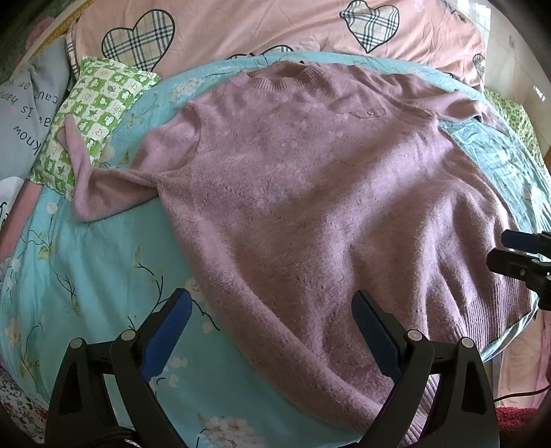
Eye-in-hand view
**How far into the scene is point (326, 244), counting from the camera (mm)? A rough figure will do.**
About 186 mm.

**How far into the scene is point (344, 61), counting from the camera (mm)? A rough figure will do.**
About 383 mm.

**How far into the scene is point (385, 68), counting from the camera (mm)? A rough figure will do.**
About 373 mm.

